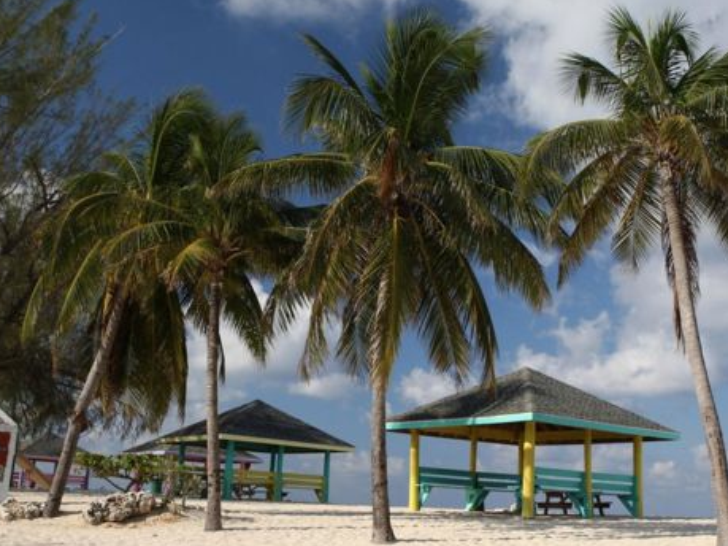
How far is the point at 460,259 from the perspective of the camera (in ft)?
47.3

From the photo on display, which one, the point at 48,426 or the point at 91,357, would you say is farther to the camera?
the point at 48,426

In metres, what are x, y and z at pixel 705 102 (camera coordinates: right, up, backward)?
(5.15, 2.58, -13.18)

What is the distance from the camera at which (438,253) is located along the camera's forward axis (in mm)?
14572

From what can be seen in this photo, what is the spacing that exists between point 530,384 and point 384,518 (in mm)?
7887

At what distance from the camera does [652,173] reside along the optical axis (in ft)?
46.8

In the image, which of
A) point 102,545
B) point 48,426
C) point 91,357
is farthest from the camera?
point 48,426

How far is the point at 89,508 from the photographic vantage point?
615 inches

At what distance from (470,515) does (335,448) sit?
32.7ft

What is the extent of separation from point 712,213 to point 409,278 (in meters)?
5.53

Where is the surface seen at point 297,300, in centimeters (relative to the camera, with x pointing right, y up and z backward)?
(-118, -49, -1545)

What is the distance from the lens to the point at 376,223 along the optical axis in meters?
14.5

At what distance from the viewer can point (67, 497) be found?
23.4m

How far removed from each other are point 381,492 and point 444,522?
433 centimetres

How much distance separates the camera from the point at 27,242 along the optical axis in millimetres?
23744

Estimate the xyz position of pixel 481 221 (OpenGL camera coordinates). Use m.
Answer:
(1.76, 0.77, -13.08)

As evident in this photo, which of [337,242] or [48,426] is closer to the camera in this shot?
[337,242]

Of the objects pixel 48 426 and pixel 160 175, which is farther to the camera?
pixel 48 426

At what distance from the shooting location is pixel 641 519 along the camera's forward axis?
20320mm

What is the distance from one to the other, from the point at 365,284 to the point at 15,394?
17.2 meters

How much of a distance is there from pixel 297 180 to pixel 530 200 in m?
3.90

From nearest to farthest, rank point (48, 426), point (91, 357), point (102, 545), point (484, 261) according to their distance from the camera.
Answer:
point (102, 545) → point (484, 261) → point (91, 357) → point (48, 426)

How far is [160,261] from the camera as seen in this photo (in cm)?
1599
